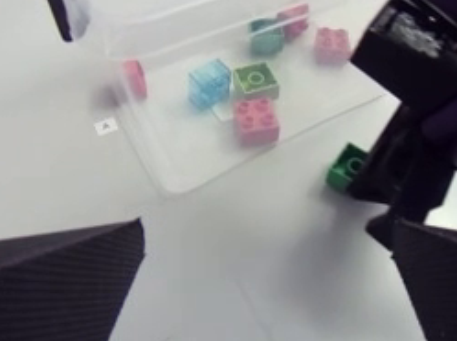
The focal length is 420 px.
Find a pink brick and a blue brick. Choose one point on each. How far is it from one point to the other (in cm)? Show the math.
Pink brick: at (254, 116), depth ≈ 32.9 cm
Blue brick: at (208, 81), depth ≈ 36.5 cm
Offset in the image plane ≈ 5.3 cm
Depth offset = 36.5 − 32.9 = 3.6 cm
Distance = √(offset in the image plane² + depth offset²) = √(5.3² + 3.6²) = 6.4 cm
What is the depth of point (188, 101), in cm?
36.2
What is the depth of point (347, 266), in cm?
27.7
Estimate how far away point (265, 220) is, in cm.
29.5
